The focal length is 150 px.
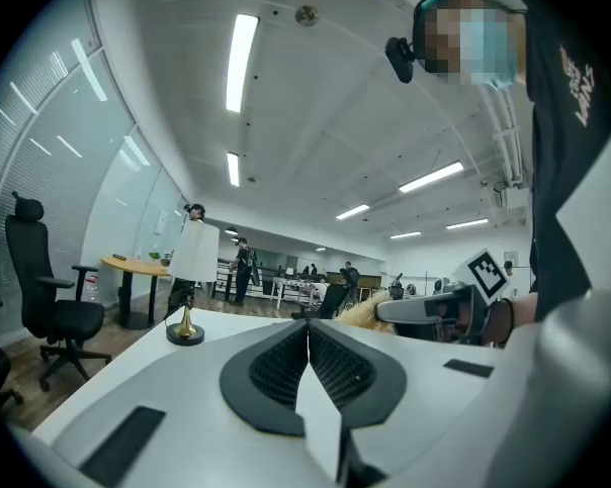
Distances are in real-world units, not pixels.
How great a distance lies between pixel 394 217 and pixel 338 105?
4.205 metres

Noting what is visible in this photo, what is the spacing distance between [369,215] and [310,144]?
3342mm

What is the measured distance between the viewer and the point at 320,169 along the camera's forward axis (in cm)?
374.8

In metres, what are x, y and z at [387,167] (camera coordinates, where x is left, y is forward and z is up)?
(-1.965, 3.171, 1.838)

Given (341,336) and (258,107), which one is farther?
(258,107)

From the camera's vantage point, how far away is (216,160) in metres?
3.320

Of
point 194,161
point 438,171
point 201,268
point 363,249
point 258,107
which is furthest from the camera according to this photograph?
point 363,249

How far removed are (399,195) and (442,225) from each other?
8.754ft

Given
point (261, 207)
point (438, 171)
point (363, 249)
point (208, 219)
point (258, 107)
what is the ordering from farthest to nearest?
point (363, 249) > point (261, 207) > point (208, 219) > point (258, 107) > point (438, 171)

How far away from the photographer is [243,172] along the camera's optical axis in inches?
164.53

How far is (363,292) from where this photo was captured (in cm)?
605.6

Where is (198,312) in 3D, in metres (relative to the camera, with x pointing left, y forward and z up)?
(0.521, 0.617, -0.336)

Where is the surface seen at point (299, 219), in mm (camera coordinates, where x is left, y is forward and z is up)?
(199, 5437, 876)

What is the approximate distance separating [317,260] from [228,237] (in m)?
3.395

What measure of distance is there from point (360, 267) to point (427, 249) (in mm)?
2878

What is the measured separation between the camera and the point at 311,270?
5612 millimetres

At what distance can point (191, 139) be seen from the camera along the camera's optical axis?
8.089 feet

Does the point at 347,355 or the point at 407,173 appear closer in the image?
the point at 347,355

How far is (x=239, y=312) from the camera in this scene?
9.358 ft

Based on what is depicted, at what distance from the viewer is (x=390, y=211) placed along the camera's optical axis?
15.625ft

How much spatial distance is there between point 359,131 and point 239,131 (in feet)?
8.032

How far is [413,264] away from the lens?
5.501 metres
